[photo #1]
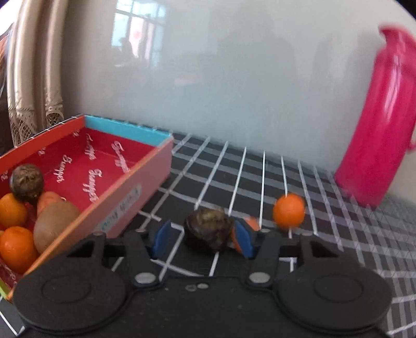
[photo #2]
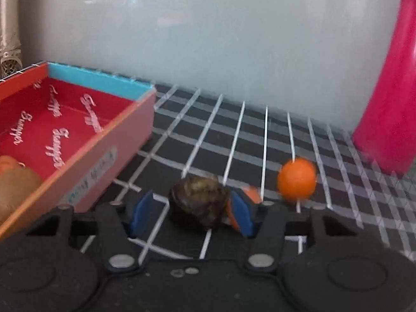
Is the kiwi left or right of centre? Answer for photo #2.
Left.

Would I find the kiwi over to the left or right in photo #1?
Left.

